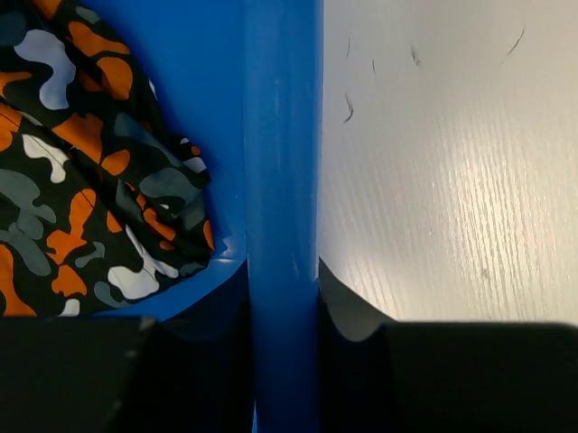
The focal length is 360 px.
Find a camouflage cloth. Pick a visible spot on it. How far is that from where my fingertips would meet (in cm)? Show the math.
Where the fingertips would meet: pixel (279, 261), depth ≈ 14.9 cm
Camouflage cloth: pixel (105, 227), depth ≈ 20.7 cm
Ahead = object depth - fingertip depth = 20.7 - 14.9 = 5.8 cm
Right of the fingertips ≈ -10.3 cm
Down from the fingertips ≈ -1.3 cm
Straight-line distance = √(ahead² + right² + down²) = √(5.8² + (-10.3)² + (-1.3)²) = 11.9 cm
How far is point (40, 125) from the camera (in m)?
0.193
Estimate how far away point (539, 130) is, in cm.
18.9
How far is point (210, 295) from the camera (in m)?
0.097
